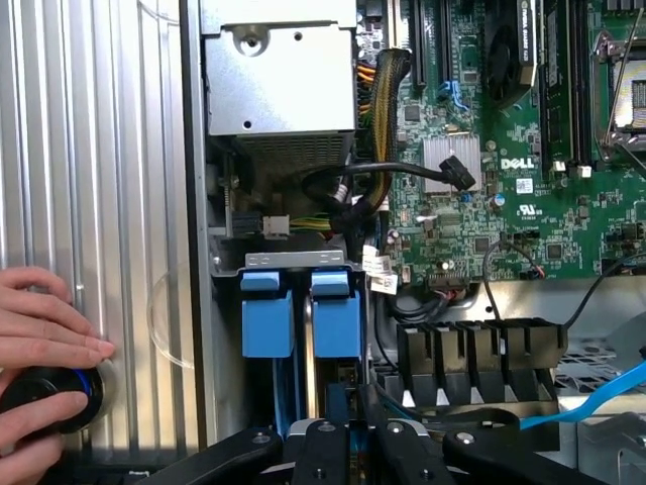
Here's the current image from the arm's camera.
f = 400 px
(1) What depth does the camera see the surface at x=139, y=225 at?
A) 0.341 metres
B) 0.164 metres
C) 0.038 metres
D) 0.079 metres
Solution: A
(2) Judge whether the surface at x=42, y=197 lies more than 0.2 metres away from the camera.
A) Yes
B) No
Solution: A
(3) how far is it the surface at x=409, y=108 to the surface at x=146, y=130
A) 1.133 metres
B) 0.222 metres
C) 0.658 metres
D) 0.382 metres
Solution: B
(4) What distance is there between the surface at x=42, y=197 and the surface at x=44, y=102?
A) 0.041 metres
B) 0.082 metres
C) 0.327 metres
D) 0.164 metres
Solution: B
